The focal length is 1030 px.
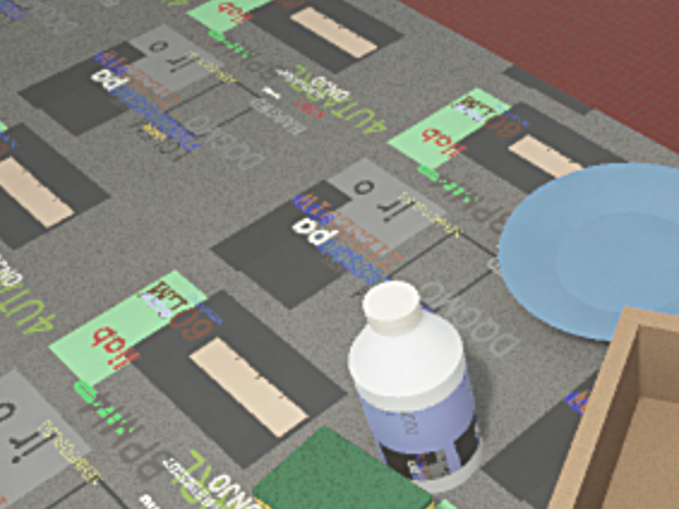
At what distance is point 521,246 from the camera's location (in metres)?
0.778

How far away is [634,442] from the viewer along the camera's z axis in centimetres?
63.8

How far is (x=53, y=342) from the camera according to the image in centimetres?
82.7

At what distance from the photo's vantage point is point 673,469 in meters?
0.616
